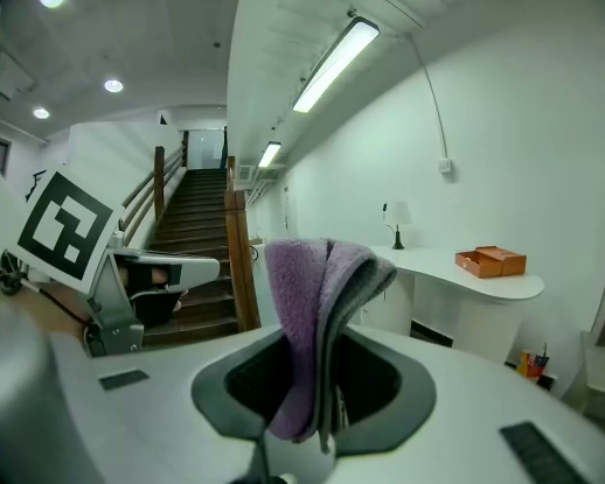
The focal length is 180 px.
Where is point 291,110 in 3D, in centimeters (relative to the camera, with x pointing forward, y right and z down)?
(220.1, -18.5, -191.6)

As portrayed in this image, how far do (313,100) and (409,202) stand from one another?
141.6cm

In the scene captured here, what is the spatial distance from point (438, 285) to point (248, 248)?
1.537 metres

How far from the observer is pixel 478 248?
2.267 ft

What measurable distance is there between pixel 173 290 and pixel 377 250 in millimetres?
1341

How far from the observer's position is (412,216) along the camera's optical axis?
1.285 meters

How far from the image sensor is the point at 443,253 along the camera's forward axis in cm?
96.7

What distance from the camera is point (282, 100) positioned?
1.960 metres

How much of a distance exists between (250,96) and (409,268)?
2.318m

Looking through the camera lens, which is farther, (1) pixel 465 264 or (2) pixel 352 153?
(2) pixel 352 153

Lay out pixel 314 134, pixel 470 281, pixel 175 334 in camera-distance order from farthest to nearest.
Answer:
pixel 314 134 > pixel 175 334 > pixel 470 281

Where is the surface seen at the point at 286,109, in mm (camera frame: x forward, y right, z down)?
(2158, -249, -1901)

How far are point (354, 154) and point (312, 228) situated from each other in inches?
59.24

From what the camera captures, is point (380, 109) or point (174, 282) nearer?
point (174, 282)

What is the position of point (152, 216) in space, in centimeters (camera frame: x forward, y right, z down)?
(263.0, -268.1, -43.3)

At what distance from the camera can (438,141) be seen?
0.961 metres

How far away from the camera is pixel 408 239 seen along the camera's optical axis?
135.5 centimetres

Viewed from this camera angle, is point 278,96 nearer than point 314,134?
Yes

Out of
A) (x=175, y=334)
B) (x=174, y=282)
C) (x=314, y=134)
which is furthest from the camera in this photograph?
(x=314, y=134)

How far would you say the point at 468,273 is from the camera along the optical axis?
0.589 meters

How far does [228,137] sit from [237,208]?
5.991 feet

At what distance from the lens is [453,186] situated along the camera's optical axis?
93.2 cm

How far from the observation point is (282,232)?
483.6 cm
